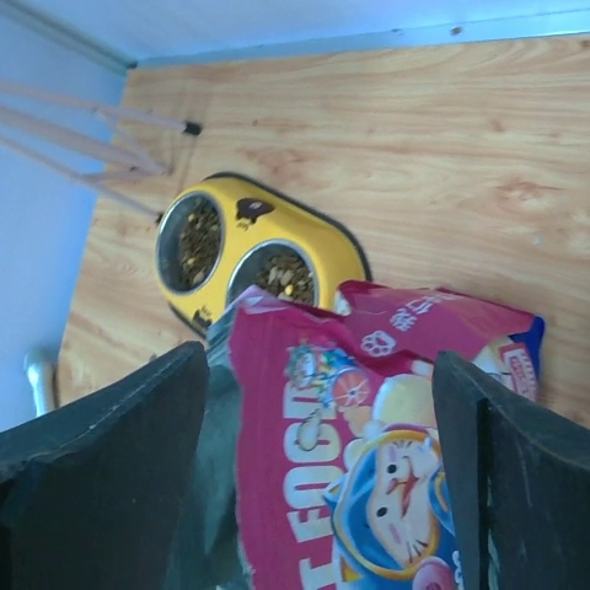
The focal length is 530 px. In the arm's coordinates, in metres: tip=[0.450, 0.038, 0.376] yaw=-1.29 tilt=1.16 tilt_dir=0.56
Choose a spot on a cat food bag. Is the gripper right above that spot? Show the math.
Cat food bag: pixel (342, 492)
Going straight down, the gripper lands at: (569, 384)
Error right in the picture ≈ -0.068 m
Error up in the picture ≈ -0.058 m
Picture right, in the arm's axes = (cos(yaw), sin(yaw)) = (cos(-1.29), sin(-1.29)) = (0.277, -0.961)
Picture up, in the arm's axes = (-sin(yaw), cos(yaw)) = (0.961, 0.277)
Move = error right * picture right + error up * picture up = -0.068 * (0.277, -0.961) + (-0.058) * (0.961, 0.277) = (-0.075, 0.049) m
Goal = tip + move = (0.450, 0.038) + (-0.075, 0.049) = (0.375, 0.087) m
Distance to move = sqrt((-0.075)^2 + 0.049^2) = 0.090 m
Lined up (within 0.02 m)? 0.090 >= 0.02, so no
